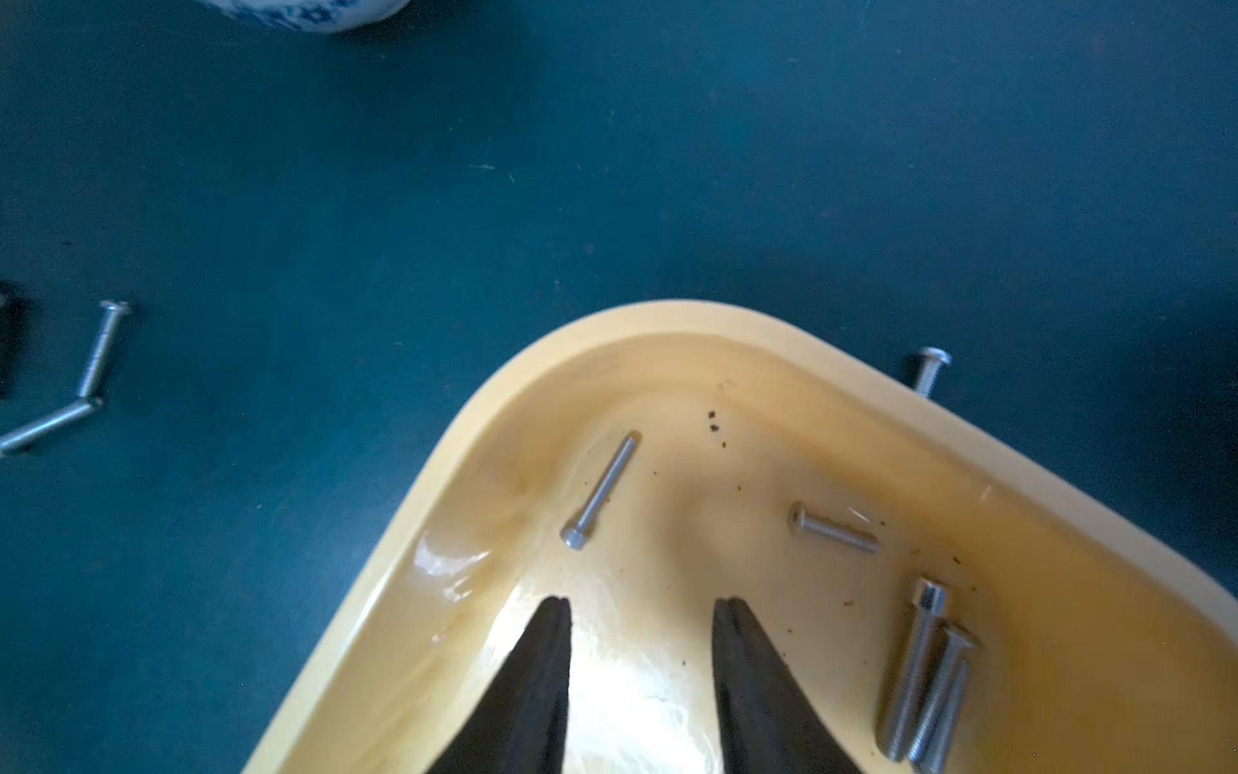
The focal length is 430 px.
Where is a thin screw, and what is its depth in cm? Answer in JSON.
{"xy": [801, 522], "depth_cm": 13.4}
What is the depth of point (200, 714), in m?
0.14
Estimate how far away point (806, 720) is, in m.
0.06
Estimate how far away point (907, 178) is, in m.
0.15
